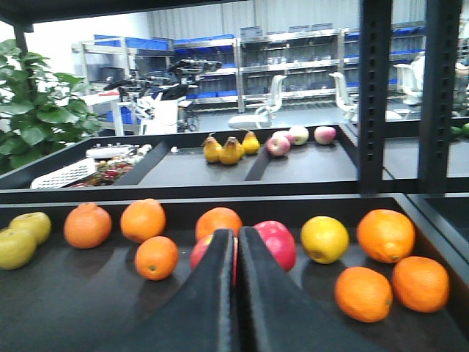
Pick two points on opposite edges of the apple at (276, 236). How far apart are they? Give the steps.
Physical size ≈ 8.5 cm
Opposite edges: (266, 220), (294, 263)
Apparent size = √((294 − 266)² + (263 − 220)²) = 51 px
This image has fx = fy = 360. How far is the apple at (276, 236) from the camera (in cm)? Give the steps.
Distance from the camera = focal length × physical size / apparent size = 360 × 8.5 / 51 = 60.0 cm
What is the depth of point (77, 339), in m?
0.524
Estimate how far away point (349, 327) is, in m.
0.506
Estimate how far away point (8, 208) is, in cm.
88.8
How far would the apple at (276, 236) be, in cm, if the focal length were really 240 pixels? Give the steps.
Distance from the camera = focal length × physical size / apparent size = 240 × 8.5 / 51 = 40.0 cm
